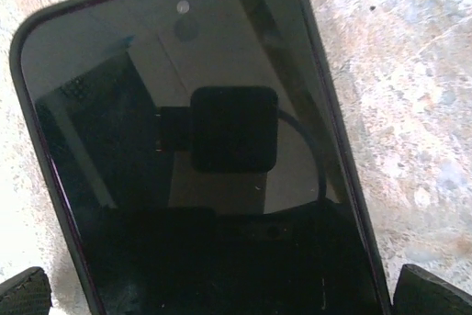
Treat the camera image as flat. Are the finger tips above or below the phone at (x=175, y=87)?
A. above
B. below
B. below
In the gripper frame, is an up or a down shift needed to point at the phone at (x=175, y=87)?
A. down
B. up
B. up
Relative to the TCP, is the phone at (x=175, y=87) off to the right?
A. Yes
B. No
B. No
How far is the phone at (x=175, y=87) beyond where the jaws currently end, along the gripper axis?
1.7 centimeters
